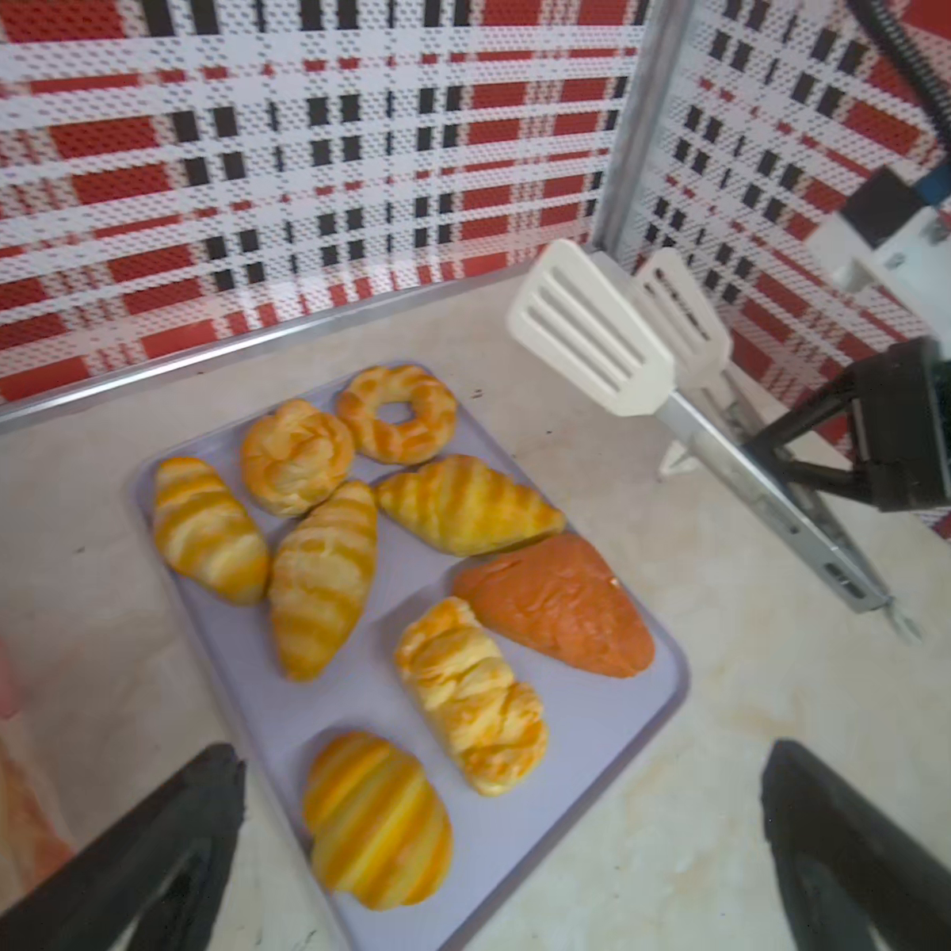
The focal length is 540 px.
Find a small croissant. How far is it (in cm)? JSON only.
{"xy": [376, 819], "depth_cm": 27.4}
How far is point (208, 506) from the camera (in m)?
0.371
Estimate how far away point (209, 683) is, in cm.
34.3
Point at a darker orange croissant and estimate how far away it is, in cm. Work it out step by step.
Location: (552, 605)
Opposite edges: (488, 563), (650, 634)
Apparent span = sqrt((650 - 488)^2 + (634 - 563)^2) = 177 px
Real span ≈ 12.4 cm
Depth = focal length * real span / apparent span = 540 * 12.4 / 177 = 37.8 cm
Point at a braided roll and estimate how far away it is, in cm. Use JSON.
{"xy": [471, 692], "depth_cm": 31.9}
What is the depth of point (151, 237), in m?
0.460
